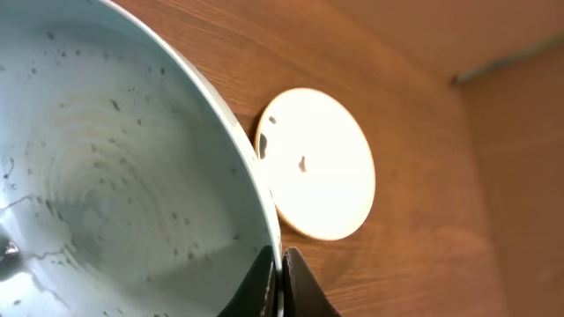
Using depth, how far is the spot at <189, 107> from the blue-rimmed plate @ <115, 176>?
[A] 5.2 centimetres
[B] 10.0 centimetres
A
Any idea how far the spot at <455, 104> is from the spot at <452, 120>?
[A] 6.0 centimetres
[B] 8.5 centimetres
A
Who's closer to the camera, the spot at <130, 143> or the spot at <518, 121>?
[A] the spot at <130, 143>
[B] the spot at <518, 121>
A
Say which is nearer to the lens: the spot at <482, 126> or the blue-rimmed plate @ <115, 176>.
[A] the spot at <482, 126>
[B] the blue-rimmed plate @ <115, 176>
B
